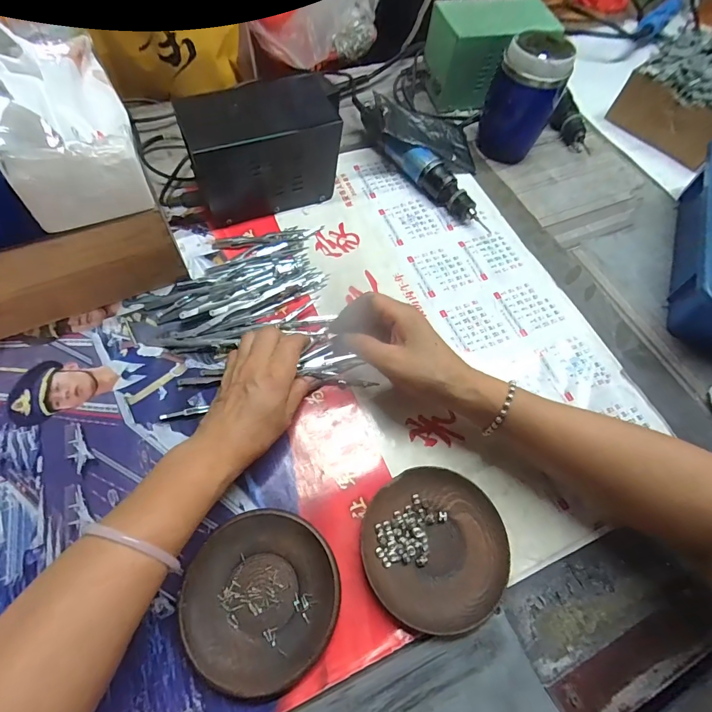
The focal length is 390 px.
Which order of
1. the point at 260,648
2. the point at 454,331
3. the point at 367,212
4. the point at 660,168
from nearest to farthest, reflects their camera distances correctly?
1. the point at 260,648
2. the point at 454,331
3. the point at 367,212
4. the point at 660,168

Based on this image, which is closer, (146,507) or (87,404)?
(146,507)

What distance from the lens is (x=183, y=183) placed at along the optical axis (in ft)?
1.632

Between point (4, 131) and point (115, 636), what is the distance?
1.088 ft

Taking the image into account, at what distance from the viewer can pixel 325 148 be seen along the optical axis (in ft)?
1.441

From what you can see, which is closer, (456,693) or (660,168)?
(456,693)

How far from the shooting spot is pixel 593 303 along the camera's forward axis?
18.13 inches

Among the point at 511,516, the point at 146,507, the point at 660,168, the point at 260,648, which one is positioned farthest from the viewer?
the point at 660,168

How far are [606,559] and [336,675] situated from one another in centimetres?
23.3

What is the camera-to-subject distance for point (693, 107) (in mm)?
550

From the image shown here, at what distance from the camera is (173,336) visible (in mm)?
397

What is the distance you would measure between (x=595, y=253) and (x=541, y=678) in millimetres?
450

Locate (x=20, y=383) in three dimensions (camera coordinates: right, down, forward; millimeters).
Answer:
(-313, 25, 367)

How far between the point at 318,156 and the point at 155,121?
28.2cm

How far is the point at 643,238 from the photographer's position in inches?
20.13

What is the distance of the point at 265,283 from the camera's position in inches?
16.26

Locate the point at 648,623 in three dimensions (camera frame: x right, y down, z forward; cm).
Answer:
(22.8, 20.9, 30.6)

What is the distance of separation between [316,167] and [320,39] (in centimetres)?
29.7

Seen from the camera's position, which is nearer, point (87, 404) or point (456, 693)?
point (456, 693)

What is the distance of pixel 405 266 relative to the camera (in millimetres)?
465

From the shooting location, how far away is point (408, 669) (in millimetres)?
279

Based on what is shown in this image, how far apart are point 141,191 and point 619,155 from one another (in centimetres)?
66.3

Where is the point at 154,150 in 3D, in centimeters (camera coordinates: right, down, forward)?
(-26.7, -27.2, 51.9)
